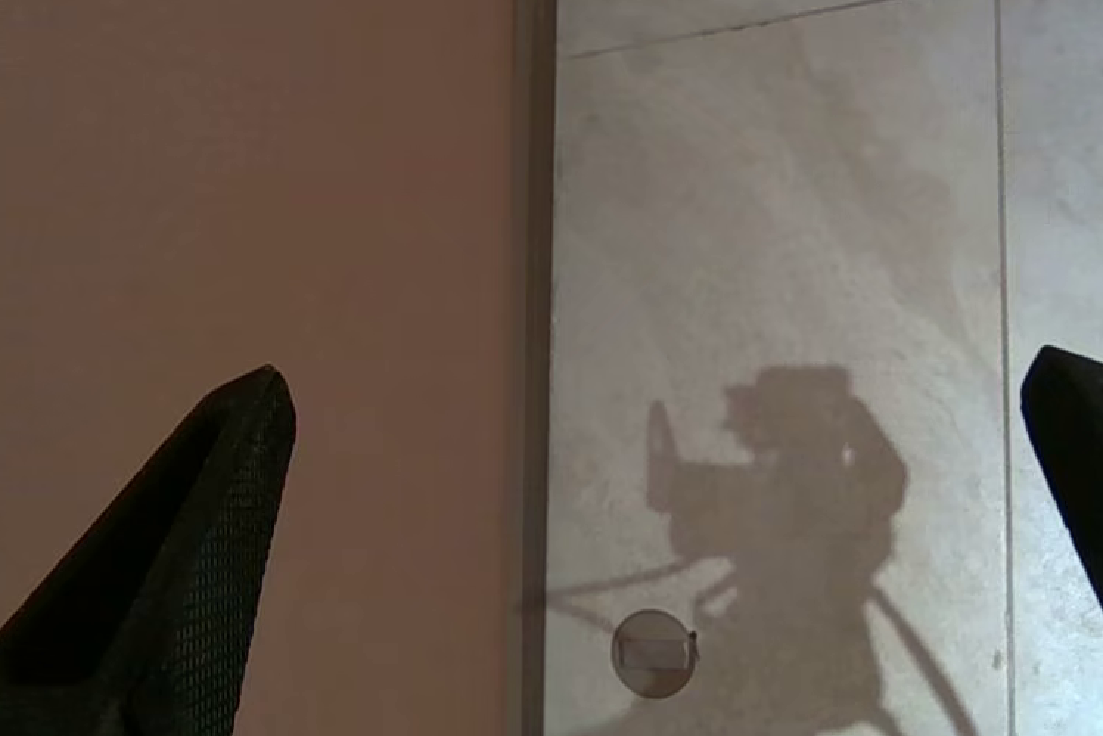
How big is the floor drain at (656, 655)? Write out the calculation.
Actual size ≈ 6.1 cm
Opposite edges: (614, 634), (692, 673)
Size in pixels = √((692 - 614)² + (673 - 634)²) = 87 px
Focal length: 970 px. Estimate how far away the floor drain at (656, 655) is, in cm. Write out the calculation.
Depth = focal length · actual size / size in pixels = 970 · 6.1 / 87 = 68.0 cm
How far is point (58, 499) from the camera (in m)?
0.362
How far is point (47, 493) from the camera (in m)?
0.358
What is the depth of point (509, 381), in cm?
69.4
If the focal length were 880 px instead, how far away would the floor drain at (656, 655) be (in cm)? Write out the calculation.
Depth = focal length · actual size / size in pixels = 880 · 6.1 / 87 = 61.7 cm
